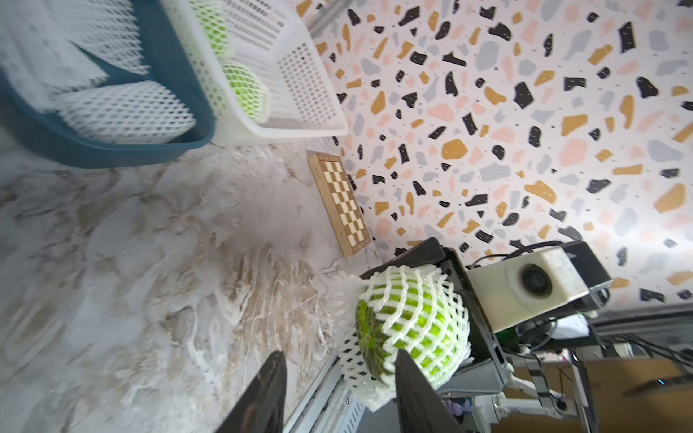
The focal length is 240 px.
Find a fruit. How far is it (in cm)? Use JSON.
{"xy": [412, 322], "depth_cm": 14.4}
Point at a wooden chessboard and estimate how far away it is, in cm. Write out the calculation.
Pixel: (341, 206)
Edge pixels: (322, 153), (359, 251)
Apparent size = sqrt((359 - 322)**2 + (251 - 153)**2) = 105 px
Actual size ~ 23.9 cm
Distance from the camera = focal length * actual size / apparent size = 240 * 23.9 / 105 = 54.6 cm
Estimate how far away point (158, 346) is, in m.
0.239
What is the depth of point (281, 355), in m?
0.090
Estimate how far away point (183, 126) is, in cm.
28.6
